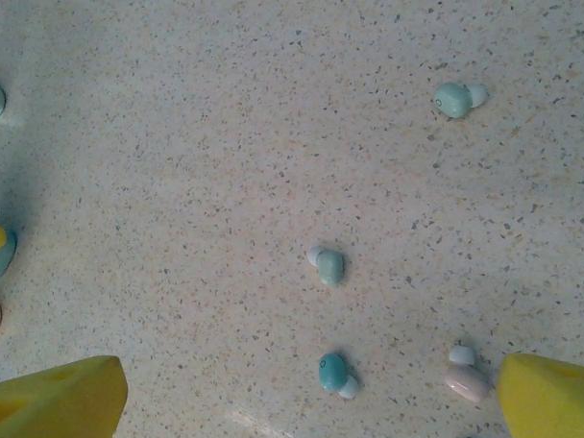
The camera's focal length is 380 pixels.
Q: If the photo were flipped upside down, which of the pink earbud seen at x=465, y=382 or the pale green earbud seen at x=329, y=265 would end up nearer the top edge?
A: the pink earbud
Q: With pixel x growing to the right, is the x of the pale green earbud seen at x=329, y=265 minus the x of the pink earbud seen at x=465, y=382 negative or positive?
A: negative
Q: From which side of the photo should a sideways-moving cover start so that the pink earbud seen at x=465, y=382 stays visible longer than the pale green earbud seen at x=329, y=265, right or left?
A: left
